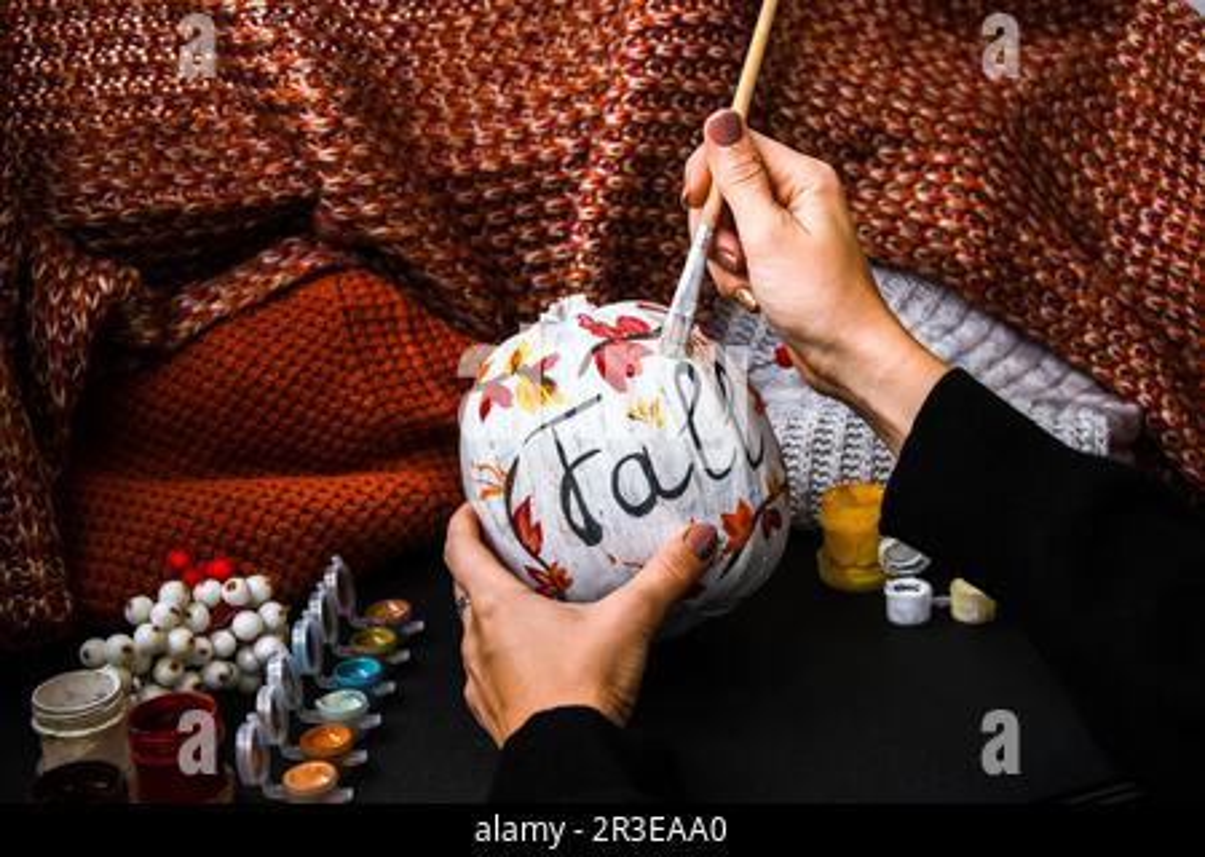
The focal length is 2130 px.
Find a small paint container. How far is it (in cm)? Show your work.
Position in the image: (293, 777)
Edge pixels: (236, 745), (346, 802)
Size in the image = √((346 - 236)² + (802 - 745)²) = 124 px
Actual size ≈ 6.1 cm
Distance from the camera = focal length · actual size / size in the image = 2130 · 6.1 / 124 = 104.8 cm
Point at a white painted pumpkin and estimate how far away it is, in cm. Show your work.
Position in the image: (619, 456)
Edge pixels: (475, 386), (785, 536)
Size in the image = √((785 - 475)² + (536 - 386)²) = 344 px
Actual size ≈ 17.5 cm
Distance from the camera = focal length · actual size / size in the image = 2130 · 17.5 / 344 = 108.4 cm
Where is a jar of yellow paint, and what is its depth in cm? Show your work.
Position in the image: (850, 536)
Edge pixels: (850, 590), (852, 483)
Size in the image = √((852 - 850)² + (590 - 483)²) = 107 px
Actual size ≈ 6.3 cm
Distance from the camera = focal length · actual size / size in the image = 2130 · 6.3 / 107 = 125.4 cm
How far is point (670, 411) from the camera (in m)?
1.072
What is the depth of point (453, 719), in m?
1.131
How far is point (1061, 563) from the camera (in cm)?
98.8
